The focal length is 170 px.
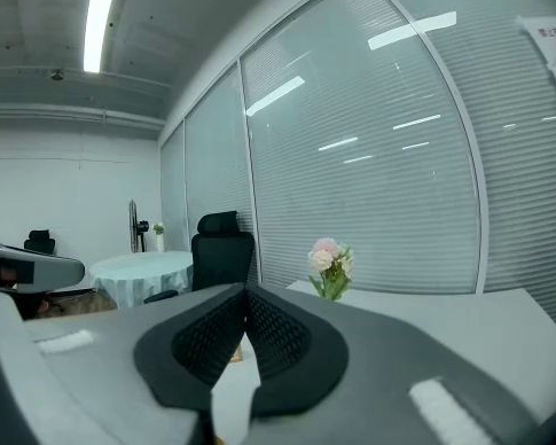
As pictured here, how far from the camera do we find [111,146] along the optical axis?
1.846 m

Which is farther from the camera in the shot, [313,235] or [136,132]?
[136,132]

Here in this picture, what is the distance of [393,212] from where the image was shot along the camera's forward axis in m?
0.644

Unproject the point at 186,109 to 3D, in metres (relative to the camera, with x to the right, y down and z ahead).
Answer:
(-1.075, -1.363, 1.619)

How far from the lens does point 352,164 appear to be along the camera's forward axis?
2.345 ft

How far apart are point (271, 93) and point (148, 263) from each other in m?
1.654

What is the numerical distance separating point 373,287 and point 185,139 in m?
2.207

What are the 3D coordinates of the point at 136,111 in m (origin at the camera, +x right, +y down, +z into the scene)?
(-2.320, -1.832, 1.923)

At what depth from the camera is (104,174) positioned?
1.813 meters

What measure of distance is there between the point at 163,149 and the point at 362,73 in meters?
2.910

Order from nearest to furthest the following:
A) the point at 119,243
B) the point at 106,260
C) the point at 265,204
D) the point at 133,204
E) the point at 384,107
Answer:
the point at 384,107, the point at 265,204, the point at 106,260, the point at 133,204, the point at 119,243

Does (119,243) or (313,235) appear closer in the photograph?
(313,235)

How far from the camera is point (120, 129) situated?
6.298 ft

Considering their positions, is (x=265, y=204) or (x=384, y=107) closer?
(x=384, y=107)

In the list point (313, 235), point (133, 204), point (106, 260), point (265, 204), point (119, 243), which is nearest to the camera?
point (313, 235)

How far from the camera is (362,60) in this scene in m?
0.572

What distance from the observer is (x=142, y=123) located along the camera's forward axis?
6.324 feet

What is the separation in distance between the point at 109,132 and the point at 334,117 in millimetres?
3364

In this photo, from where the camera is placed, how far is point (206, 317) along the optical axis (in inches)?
2.72

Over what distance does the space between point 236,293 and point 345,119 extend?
84.4 centimetres

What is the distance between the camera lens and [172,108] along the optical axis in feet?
6.362

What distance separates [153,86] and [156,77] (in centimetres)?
41.9

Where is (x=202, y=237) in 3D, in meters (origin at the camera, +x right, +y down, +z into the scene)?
(-0.560, 0.127, 1.216)
